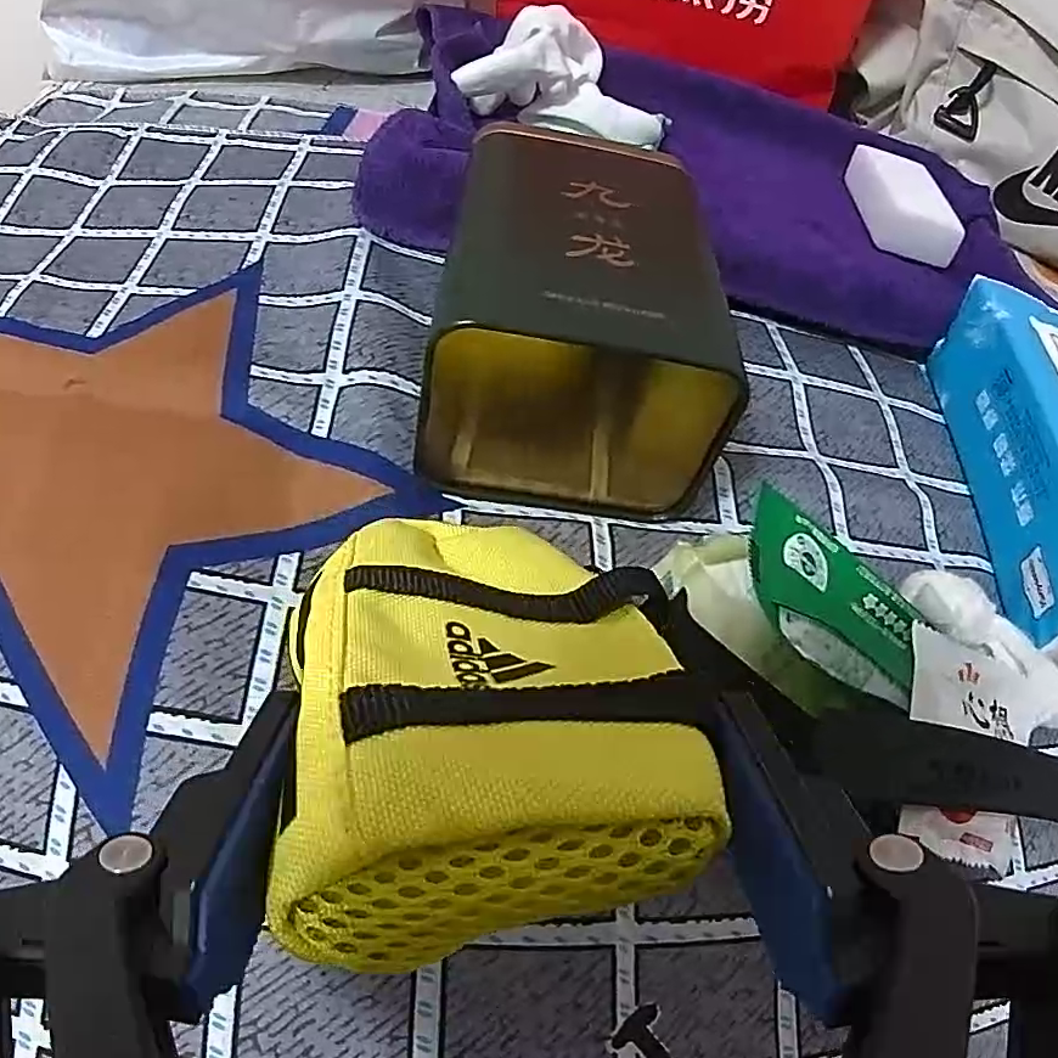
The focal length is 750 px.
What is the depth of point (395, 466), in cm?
21.4
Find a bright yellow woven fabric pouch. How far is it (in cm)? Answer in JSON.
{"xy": [491, 742], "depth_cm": 9.2}
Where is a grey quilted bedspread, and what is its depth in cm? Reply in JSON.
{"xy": [35, 207], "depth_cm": 26.1}
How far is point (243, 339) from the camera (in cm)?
23.4
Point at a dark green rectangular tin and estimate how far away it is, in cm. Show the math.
Position in the image: (583, 328)
Opposite edges: (438, 291), (740, 355)
Size in pixels = √((740 − 438)² + (355 − 291)²) = 309 px
Physical size ≈ 7.6 cm
Distance = focal length × physical size / size in pixels = 750 × 7.6 / 309 = 18.4 cm
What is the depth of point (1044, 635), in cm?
20.3
